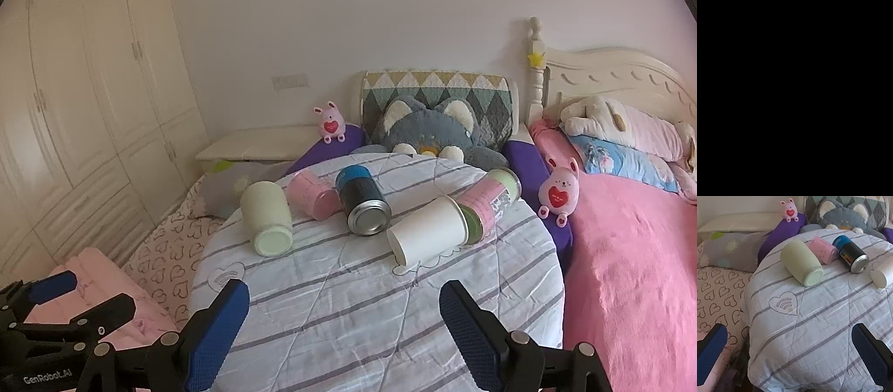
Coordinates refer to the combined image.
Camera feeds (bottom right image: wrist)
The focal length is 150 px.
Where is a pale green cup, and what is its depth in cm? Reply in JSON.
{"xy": [801, 264], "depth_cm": 33.7}
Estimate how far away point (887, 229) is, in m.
0.872
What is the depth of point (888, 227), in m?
0.904
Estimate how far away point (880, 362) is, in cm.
6.5
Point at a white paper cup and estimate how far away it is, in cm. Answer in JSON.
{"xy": [887, 270], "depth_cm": 31.0}
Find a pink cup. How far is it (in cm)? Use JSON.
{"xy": [822, 251], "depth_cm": 38.8}
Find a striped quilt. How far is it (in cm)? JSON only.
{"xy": [840, 315], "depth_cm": 29.6}
